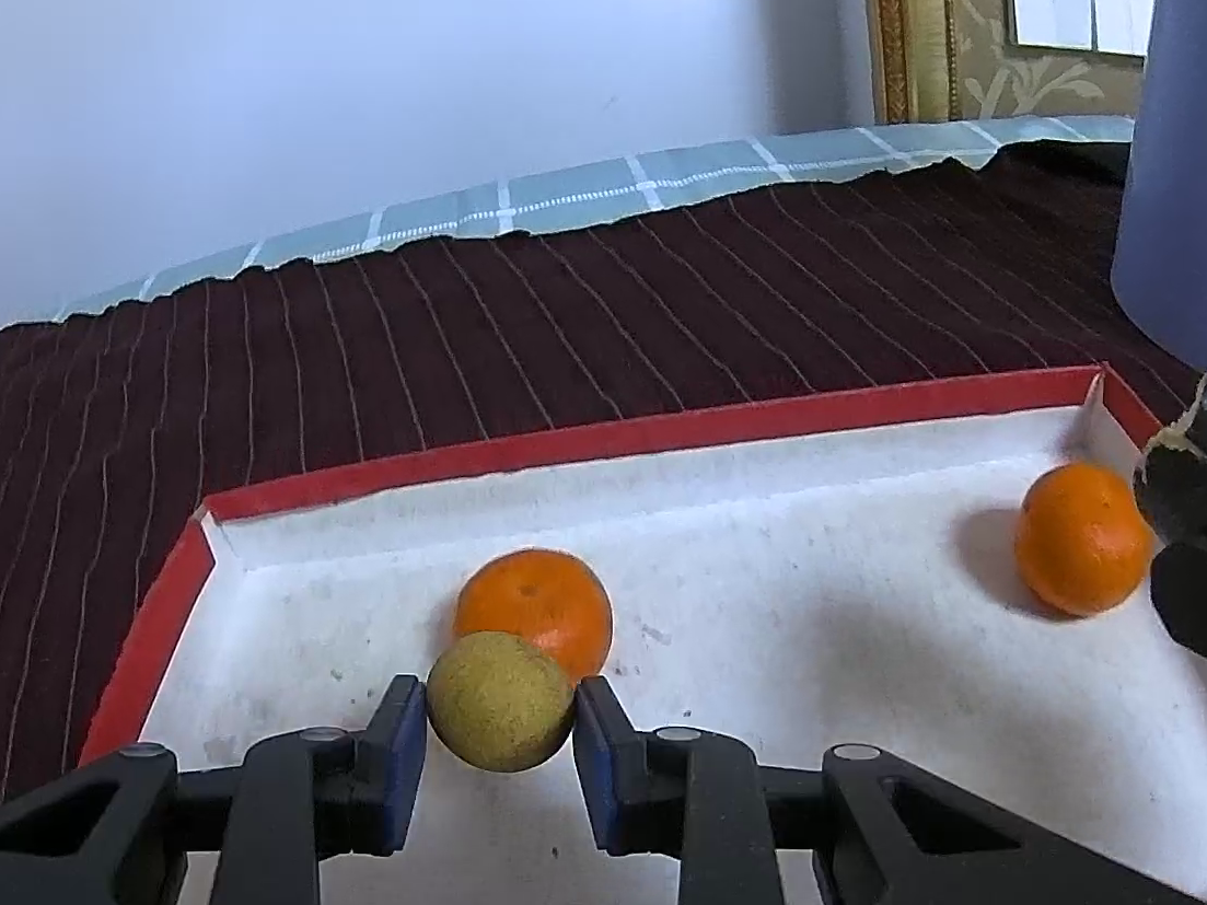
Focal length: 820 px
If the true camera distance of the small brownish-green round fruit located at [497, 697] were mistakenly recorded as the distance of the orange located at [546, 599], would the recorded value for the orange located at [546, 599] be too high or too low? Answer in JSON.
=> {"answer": "too low"}
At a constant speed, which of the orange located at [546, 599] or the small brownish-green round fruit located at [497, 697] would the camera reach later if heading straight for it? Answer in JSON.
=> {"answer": "the orange"}
